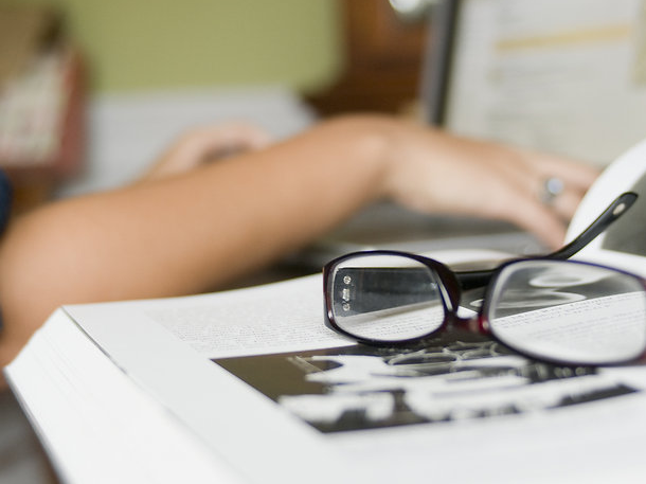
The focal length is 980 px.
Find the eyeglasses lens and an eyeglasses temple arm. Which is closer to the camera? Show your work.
Eyeglasses lens: at (570, 312), depth ≈ 28.4 cm
Eyeglasses temple arm: at (564, 251), depth ≈ 33.2 cm
Compare the depths: 28.4 < 33.2
Answer: eyeglasses lens
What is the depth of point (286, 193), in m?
0.416
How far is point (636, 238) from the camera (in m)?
0.335
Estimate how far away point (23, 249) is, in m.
0.371
